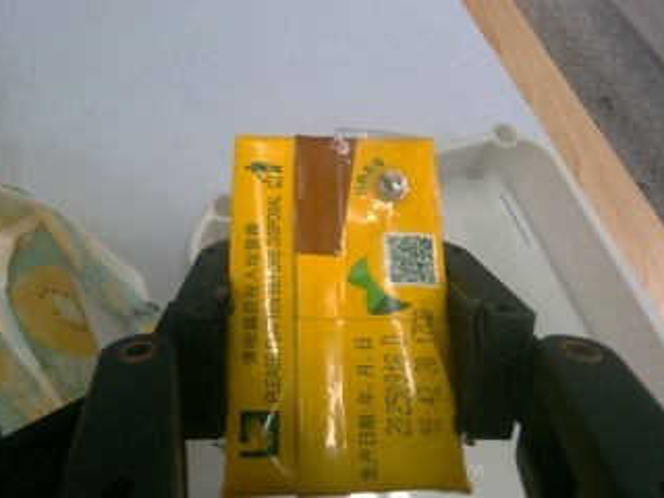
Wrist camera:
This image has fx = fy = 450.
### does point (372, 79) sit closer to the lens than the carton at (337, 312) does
no

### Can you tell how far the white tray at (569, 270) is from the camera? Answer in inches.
10.6 inches

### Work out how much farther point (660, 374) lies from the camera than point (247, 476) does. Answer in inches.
6.5 inches

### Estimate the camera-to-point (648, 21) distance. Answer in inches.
55.1 inches

